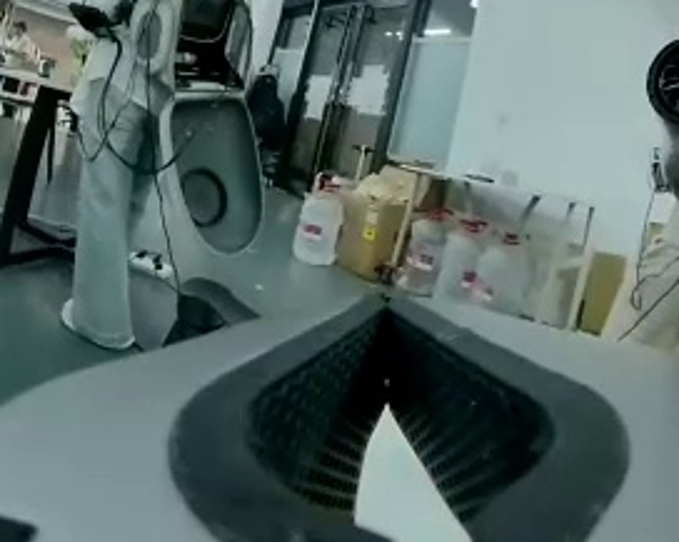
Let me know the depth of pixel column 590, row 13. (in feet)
5.8 feet
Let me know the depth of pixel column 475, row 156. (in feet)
8.5 feet
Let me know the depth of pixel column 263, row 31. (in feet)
16.1 feet
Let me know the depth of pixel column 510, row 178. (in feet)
6.9 feet
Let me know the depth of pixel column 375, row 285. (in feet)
8.0 feet
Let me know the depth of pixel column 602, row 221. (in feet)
6.7 feet
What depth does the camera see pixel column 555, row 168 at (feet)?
7.2 feet
